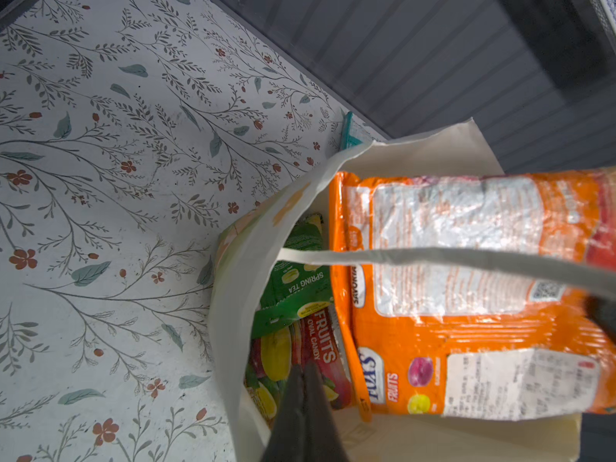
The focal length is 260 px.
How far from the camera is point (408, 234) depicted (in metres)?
0.120

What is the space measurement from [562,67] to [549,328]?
598 millimetres

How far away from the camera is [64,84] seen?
0.288 metres

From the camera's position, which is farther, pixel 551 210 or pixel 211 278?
pixel 211 278

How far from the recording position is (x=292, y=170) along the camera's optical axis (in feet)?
1.441

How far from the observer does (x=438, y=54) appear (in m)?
0.502

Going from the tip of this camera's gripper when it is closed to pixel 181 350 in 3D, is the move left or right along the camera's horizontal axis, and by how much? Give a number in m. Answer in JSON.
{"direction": "left", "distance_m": 0.135}

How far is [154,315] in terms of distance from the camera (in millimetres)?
274

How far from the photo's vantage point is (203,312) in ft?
0.982

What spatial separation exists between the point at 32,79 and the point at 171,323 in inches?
11.35

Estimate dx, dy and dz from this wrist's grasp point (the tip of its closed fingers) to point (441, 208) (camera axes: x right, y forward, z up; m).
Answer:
(0.062, 0.023, 0.061)

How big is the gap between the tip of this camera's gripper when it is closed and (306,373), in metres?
0.011

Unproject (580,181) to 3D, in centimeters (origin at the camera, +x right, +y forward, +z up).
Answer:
(12.2, 11.9, 2.1)

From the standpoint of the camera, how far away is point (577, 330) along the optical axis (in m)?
0.124

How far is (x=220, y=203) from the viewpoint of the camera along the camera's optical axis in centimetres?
35.2

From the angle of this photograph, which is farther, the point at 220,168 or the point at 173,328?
the point at 220,168

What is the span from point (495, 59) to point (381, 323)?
23.25 inches

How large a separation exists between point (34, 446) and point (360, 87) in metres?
0.690

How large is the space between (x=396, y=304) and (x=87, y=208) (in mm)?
314

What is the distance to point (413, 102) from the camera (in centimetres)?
59.5

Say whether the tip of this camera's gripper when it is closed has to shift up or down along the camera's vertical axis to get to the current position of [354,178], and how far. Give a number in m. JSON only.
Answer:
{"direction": "up", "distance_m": 0.074}

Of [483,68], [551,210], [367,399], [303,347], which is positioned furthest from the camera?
[483,68]

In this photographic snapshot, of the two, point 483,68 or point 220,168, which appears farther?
point 483,68

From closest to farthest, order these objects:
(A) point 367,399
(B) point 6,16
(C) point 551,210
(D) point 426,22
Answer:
(C) point 551,210
(A) point 367,399
(B) point 6,16
(D) point 426,22

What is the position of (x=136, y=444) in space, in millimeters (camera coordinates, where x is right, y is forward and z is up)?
(-161, 237, -186)

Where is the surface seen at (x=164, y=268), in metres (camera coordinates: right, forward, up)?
(-0.164, 0.292, -0.040)

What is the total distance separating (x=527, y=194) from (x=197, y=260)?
0.308 m
